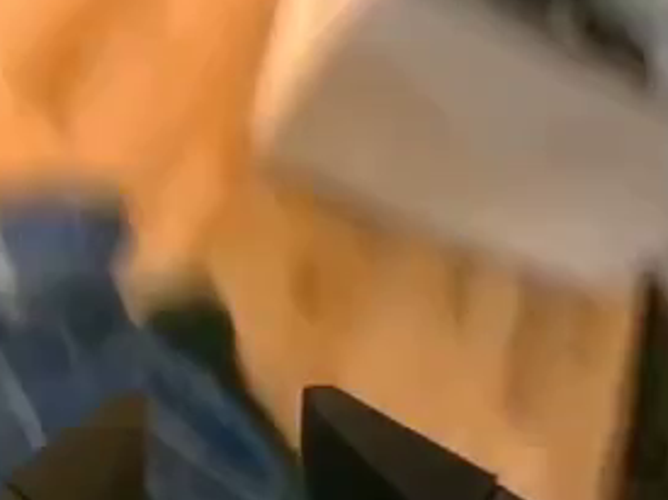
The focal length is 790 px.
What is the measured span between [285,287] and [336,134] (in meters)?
0.10

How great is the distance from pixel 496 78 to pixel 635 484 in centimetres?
31.7

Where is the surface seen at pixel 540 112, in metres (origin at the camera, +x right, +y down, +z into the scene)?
(0.111, -0.076, 0.479)

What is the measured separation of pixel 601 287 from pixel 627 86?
224mm

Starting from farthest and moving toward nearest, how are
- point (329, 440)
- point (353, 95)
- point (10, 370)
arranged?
point (353, 95) > point (10, 370) > point (329, 440)

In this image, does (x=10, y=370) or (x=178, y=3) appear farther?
(x=178, y=3)

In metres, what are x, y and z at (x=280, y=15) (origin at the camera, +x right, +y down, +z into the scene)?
(-0.041, -0.171, 0.587)

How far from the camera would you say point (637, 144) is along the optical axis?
1.605 feet

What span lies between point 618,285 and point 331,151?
0.25 metres

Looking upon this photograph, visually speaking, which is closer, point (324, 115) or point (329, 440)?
point (329, 440)

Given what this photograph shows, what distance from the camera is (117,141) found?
1.671 ft

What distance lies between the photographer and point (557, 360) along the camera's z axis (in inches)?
24.25

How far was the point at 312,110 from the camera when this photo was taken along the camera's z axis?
0.50 meters

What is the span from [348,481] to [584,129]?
1.414ft

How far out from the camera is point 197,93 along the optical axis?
551mm

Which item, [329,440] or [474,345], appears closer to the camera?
[329,440]

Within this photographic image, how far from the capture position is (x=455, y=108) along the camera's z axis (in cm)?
48.4

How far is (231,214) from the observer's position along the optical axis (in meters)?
0.53

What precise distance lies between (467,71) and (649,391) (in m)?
0.32

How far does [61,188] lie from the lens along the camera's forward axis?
0.48m

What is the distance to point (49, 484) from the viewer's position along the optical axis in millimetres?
69

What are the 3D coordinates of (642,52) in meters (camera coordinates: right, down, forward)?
(0.159, -0.104, 0.466)

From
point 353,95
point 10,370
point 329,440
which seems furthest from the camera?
point 353,95
